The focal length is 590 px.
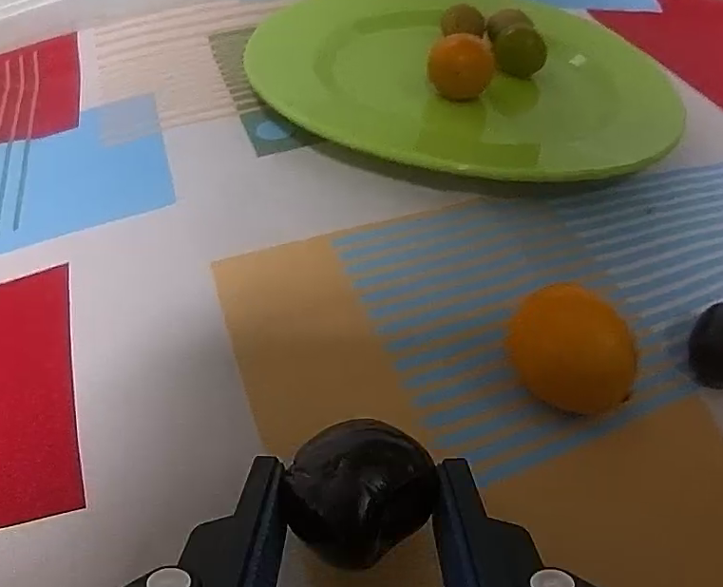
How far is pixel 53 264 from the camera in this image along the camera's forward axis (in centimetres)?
19.1

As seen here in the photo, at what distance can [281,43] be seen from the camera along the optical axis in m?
0.278

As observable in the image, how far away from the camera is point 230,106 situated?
26.6 centimetres

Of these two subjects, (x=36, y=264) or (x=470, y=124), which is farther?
(x=470, y=124)

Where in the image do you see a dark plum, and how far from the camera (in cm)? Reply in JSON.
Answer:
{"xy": [362, 504], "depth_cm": 9.9}

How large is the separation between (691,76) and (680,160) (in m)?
0.130

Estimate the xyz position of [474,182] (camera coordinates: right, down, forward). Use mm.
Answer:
(45, -44, 228)

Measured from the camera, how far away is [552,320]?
0.473 ft

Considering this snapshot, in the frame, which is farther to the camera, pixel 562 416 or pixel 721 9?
pixel 721 9

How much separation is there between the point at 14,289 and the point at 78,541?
10.1 centimetres

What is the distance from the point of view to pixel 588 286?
0.190m

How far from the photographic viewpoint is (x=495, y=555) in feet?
0.265

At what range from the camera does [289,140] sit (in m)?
0.246

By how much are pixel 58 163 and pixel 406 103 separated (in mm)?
162

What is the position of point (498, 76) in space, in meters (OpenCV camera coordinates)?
(0.071, -0.115, 0.286)

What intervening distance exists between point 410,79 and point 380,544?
235mm

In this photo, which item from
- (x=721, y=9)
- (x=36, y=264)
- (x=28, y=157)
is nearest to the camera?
(x=36, y=264)

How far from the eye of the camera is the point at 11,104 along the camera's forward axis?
26.7 centimetres
